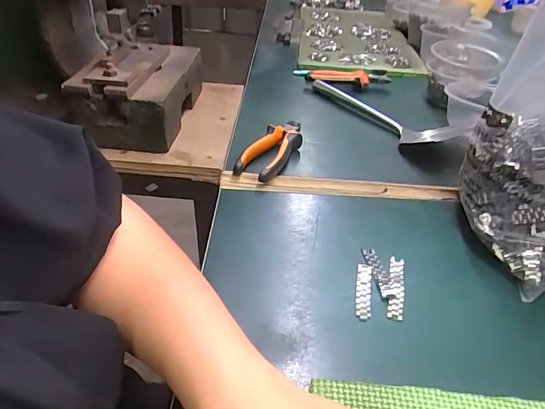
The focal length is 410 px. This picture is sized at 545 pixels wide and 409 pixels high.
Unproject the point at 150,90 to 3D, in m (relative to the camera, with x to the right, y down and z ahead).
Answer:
(-0.166, -0.155, 0.552)

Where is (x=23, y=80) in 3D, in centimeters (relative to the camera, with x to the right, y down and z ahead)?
(-36.5, -18.1, 59.0)

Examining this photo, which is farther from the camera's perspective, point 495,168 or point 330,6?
point 330,6

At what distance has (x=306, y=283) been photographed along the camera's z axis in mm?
387

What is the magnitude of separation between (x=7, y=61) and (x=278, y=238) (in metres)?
0.477

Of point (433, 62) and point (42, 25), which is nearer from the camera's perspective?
point (42, 25)

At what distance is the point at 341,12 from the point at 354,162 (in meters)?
1.032

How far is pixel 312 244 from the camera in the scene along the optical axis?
17.11 inches

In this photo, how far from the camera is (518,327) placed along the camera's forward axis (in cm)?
38.1

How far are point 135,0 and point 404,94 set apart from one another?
0.524 metres

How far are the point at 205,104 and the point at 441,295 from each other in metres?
0.540

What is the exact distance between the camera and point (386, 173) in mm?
572

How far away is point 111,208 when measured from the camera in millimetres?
275

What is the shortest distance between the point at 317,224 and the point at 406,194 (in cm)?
13.6

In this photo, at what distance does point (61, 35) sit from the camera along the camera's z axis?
1.965ft

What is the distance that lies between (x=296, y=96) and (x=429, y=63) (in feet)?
0.795

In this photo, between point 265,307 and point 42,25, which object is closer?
point 265,307

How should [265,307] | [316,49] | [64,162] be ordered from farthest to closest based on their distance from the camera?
[316,49] → [265,307] → [64,162]

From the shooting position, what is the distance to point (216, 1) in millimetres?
1831

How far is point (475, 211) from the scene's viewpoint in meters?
0.435

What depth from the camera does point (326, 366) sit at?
326mm

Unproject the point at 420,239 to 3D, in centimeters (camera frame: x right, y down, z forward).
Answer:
(15.7, 3.7, 44.0)

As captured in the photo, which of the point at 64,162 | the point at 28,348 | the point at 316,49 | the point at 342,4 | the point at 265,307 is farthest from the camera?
the point at 342,4
